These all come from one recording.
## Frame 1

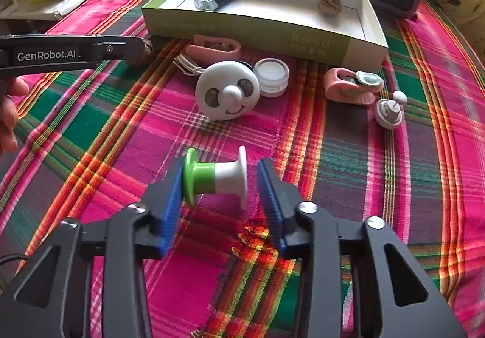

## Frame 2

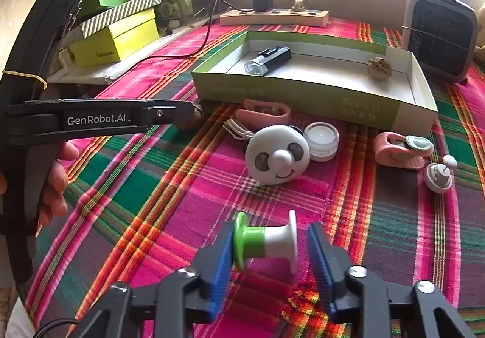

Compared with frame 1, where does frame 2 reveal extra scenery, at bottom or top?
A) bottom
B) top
B)
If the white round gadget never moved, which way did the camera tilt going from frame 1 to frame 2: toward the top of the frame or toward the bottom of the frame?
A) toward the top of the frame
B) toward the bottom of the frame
A)
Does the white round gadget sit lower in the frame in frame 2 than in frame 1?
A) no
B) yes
B)
